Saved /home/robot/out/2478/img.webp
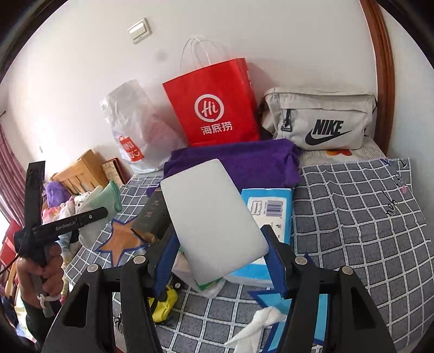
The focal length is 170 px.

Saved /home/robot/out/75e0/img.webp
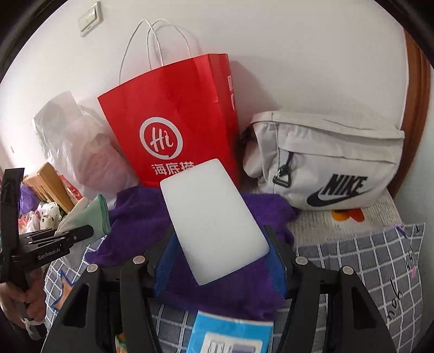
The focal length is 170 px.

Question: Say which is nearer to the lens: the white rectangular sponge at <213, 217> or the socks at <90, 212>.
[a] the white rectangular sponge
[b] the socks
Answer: [a] the white rectangular sponge

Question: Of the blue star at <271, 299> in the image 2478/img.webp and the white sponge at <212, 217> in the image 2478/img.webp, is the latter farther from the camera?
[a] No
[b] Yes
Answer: [a] No

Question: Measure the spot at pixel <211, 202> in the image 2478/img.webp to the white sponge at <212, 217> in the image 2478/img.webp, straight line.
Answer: 10 mm

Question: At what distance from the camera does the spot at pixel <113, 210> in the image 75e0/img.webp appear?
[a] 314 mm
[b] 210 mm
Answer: [a] 314 mm

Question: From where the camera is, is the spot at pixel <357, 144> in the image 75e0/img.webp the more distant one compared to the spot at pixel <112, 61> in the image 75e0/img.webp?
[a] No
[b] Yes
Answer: [a] No

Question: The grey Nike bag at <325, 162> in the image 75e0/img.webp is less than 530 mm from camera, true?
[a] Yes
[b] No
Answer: [a] Yes

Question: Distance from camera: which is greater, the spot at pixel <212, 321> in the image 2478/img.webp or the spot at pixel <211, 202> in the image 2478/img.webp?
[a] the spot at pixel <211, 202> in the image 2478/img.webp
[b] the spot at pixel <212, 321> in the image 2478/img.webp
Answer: [b] the spot at pixel <212, 321> in the image 2478/img.webp

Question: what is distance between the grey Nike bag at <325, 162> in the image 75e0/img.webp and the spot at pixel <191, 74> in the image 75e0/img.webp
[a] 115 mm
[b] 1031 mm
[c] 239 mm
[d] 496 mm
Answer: [c] 239 mm

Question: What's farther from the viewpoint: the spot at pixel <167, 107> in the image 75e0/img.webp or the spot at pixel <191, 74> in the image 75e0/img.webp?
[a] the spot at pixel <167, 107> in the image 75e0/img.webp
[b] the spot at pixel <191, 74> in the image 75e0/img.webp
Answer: [a] the spot at pixel <167, 107> in the image 75e0/img.webp

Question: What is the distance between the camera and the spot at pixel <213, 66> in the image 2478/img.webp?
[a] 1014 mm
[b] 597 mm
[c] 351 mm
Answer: [c] 351 mm

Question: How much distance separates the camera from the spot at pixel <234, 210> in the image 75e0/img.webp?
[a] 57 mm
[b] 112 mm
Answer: [b] 112 mm

